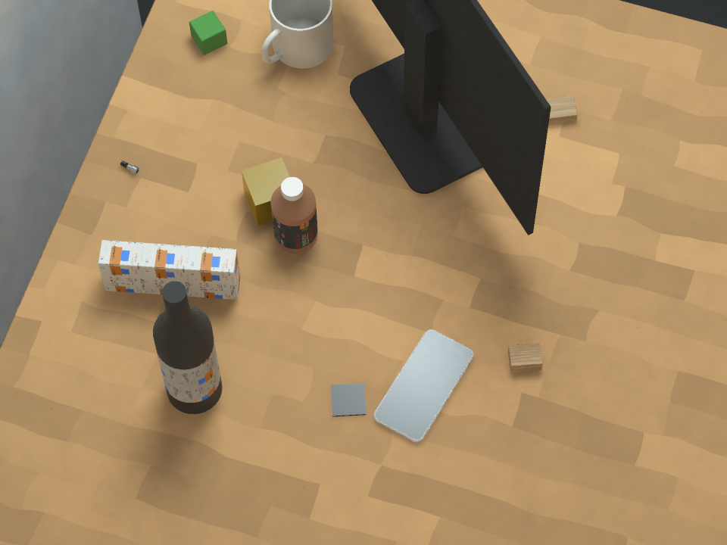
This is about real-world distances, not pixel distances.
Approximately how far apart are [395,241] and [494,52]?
1.343 feet

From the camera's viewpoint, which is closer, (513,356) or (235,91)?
(513,356)

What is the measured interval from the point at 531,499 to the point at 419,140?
0.56 metres

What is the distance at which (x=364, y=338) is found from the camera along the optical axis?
281.7 centimetres

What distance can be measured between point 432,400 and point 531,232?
0.27 meters

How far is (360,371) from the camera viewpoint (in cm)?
279.5

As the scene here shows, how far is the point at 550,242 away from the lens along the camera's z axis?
2.88m

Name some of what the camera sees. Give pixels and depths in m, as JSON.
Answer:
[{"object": "cube", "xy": [208, 32], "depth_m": 2.994}, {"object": "tile", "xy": [348, 400], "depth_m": 2.773}]

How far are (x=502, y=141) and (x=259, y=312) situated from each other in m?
0.42

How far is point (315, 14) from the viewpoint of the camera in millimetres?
3035

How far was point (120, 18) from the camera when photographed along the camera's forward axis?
3469 millimetres

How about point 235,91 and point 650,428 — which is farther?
point 235,91

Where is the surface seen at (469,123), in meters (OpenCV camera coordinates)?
(0.146, -0.205, 2.800)

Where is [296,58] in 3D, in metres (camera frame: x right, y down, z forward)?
(-0.098, -0.313, 2.990)

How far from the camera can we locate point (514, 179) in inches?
107.61

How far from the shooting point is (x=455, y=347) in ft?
9.19

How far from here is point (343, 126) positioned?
2.97m

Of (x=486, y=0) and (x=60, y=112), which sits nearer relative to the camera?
(x=486, y=0)
